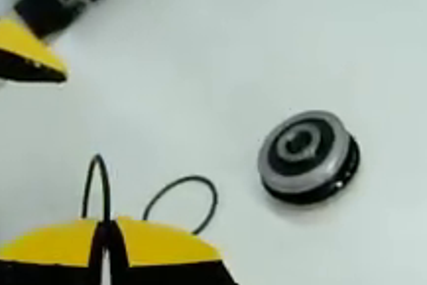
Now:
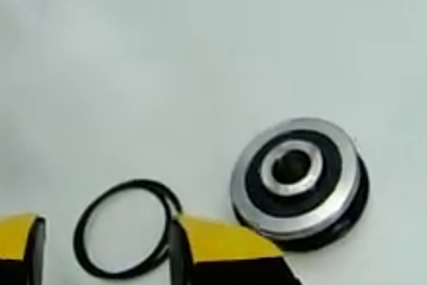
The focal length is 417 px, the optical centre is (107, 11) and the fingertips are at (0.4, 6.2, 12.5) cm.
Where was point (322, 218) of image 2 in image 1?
[320, 174]
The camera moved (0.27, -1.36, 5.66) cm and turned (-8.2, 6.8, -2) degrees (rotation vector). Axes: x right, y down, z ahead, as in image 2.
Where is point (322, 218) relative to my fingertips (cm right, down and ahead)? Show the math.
Match in image 1: (320, 174)
Lens distortion: significant, but it mostly cancels in the depth
Without the rotation = (320, 174) rotated by (8.2, -6.8, 2) degrees = (249, 108)
Disparity in y = 108 - 218 = -110 px
Pixels from centre = 108 - 11 = 97 px
Depth = (focal length * move down - pixels from centre * move ahead) / disparity = (417 * (-1.36) - 97 * 5.66) / (-110) = (-567.12 - 549.02) / (-110) = -1116.14 / (-110) = 10.1 cm
Right of the camera: about 6.4 cm
Down from the camera: about 6.1 cm
From the fingertips = (right, down, depth) - fingertips = (6.4, 6.1, 10.1) - (0.4, 6.2, 12.5) = (6.0, -0.1, -2.4) cm
Between the fingers? no
